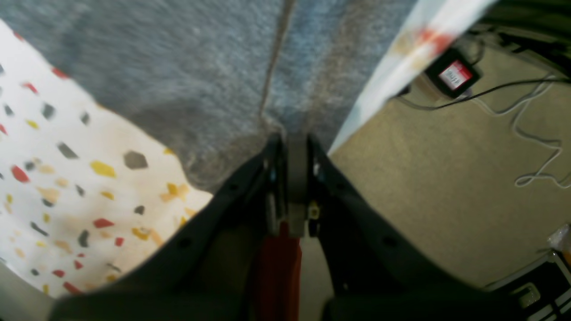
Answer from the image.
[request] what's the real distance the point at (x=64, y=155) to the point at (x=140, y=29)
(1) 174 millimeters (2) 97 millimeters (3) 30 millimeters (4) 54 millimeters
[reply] (2)
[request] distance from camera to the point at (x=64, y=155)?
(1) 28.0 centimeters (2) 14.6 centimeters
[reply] (2)
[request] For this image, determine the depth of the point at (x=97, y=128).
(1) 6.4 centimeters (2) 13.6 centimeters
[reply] (2)
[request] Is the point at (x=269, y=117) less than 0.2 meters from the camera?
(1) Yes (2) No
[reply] (1)
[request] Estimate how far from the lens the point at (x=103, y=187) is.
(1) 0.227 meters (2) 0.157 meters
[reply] (2)
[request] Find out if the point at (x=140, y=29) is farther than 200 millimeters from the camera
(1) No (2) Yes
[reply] (1)
